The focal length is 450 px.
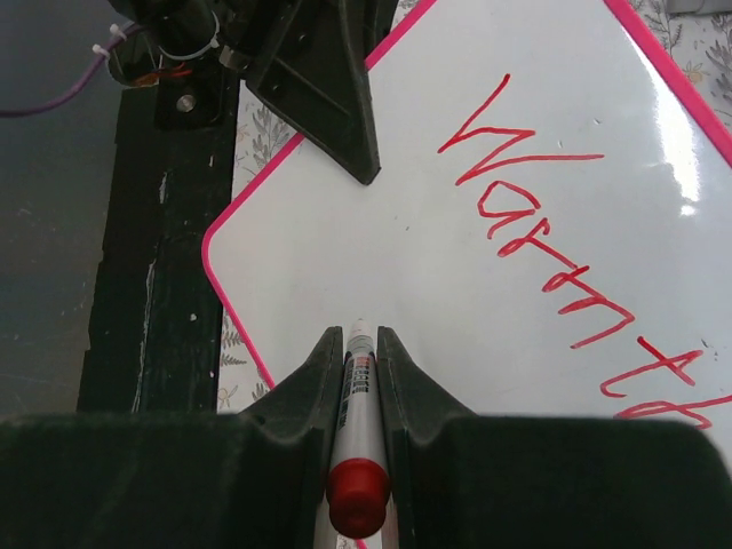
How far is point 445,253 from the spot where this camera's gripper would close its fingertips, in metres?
0.097

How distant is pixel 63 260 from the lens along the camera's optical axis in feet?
1.359

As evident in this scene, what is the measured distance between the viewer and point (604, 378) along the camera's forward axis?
0.662 ft

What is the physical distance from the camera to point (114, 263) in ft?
1.330

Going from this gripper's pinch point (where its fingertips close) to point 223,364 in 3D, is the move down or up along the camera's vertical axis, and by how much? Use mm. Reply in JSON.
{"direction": "down", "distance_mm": 50}

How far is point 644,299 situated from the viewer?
0.625 feet

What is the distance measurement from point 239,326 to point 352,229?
113 mm

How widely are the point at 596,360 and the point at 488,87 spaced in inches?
5.29

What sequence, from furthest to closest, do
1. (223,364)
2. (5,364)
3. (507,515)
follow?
(5,364)
(223,364)
(507,515)

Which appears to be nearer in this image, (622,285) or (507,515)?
(507,515)

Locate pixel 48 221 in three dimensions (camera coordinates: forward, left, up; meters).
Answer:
(0.429, 0.307, 0.056)

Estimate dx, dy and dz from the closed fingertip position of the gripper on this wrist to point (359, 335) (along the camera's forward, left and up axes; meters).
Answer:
(0.004, 0.001, 0.000)

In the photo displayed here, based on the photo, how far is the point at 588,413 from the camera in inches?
8.10

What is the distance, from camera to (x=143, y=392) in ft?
1.205

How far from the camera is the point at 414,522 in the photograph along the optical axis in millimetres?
61

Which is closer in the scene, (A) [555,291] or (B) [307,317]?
(A) [555,291]

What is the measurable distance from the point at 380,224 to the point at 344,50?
0.291 feet

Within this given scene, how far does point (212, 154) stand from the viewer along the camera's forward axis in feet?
1.397

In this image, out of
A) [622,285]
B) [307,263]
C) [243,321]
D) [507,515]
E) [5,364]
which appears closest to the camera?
[507,515]

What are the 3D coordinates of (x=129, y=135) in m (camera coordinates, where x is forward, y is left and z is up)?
(0.444, 0.236, 0.144)

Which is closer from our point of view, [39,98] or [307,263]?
[307,263]

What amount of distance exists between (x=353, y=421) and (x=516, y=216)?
0.153 meters

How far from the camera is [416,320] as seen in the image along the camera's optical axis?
0.242 m

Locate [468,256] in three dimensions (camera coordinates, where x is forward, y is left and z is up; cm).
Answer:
(22.5, -5.1, 1.1)

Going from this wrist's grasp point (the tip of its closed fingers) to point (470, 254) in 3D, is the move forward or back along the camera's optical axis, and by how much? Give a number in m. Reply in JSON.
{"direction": "forward", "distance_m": 0.075}

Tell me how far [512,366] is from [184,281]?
0.954 ft
